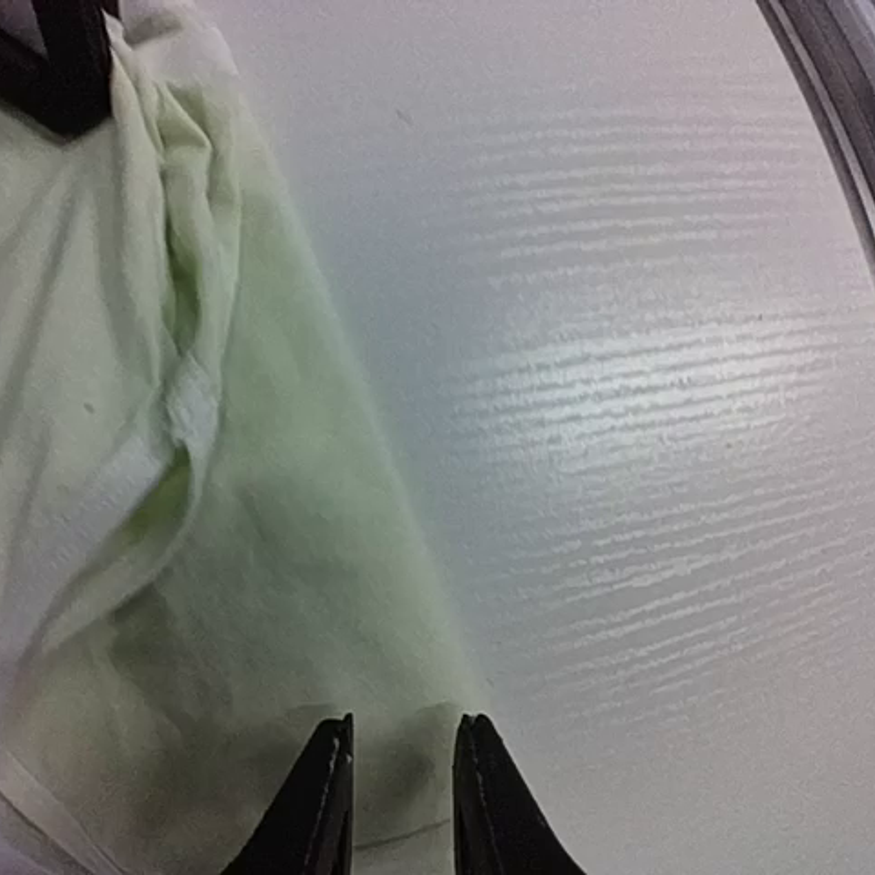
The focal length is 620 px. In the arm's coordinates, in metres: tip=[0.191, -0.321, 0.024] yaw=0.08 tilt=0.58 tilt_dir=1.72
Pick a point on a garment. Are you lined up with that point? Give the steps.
Garment: pixel (195, 573)
Where the gripper would land: (406, 710)
Offset right in the picture ≈ -0.041 m
Offset up in the picture ≈ 0.026 m
Picture right, in the arm's axes = (cos(yaw), sin(yaw)) = (cos(0.08), sin(0.08)) = (0.997, 0.080)
Picture up, in the arm's axes = (-sin(yaw), cos(yaw)) = (-0.080, 0.997)
Move = offset right * picture right + offset up * picture up = -0.041 * (0.997, 0.080) + 0.026 * (-0.080, 0.997) = (-0.043, 0.023) m
Goal = tip + move = (0.191, -0.321) + (-0.043, 0.023) = (0.148, -0.298) m
Length of the move = sqrt((-0.043)^2 + 0.023^2) = 0.049 m
Lined up (within 0.02 m)? 0.049 >= 0.02, so no
